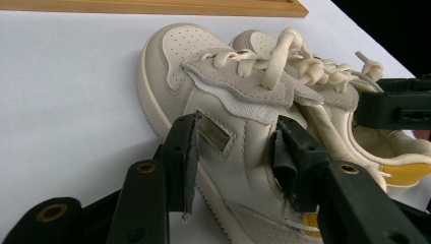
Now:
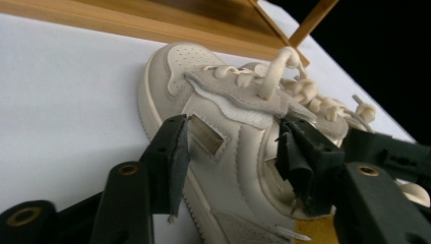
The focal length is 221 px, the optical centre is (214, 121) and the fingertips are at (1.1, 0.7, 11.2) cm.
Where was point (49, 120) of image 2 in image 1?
[59, 118]
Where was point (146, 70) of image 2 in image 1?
[143, 62]
